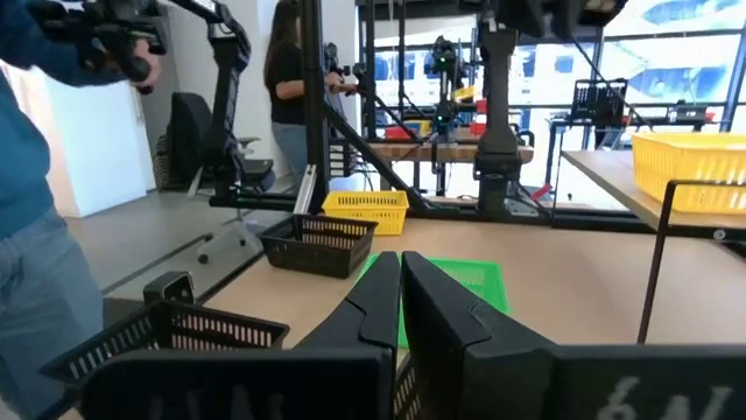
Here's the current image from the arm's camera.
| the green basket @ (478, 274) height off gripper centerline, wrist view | 17.1 centimeters down |
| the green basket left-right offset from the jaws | 11.3 centimeters right |
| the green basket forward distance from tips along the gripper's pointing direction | 29.2 centimeters |
